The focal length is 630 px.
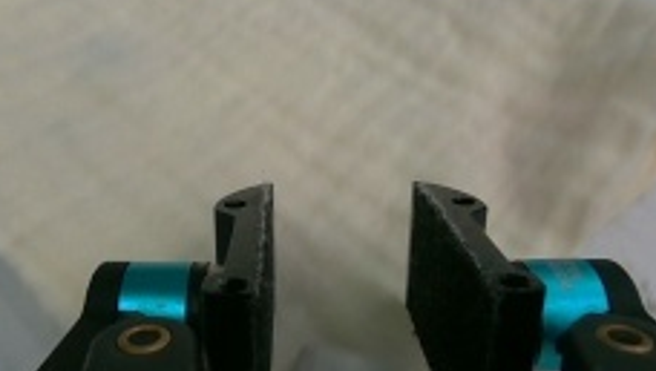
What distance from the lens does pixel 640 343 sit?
2.74 inches

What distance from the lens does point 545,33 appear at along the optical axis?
0.141 m

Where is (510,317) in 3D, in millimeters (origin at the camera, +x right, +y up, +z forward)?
(20, -15, 71)

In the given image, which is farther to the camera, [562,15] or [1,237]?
[562,15]

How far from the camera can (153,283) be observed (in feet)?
0.258

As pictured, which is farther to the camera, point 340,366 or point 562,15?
point 562,15

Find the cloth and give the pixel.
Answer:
(246, 56)

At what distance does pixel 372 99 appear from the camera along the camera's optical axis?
5.63 inches

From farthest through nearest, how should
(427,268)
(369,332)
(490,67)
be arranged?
1. (490,67)
2. (369,332)
3. (427,268)

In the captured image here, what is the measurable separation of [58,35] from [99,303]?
0.097 m

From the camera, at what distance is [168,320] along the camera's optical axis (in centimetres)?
7.0

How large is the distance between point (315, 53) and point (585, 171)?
2.59 inches

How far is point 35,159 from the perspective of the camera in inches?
5.11

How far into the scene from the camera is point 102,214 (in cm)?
12.4

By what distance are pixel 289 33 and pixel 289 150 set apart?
34mm

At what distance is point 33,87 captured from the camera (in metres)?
0.140

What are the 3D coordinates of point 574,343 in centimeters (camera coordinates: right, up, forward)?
(2.6, -1.7, 6.9)

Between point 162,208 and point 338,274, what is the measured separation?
0.038 m
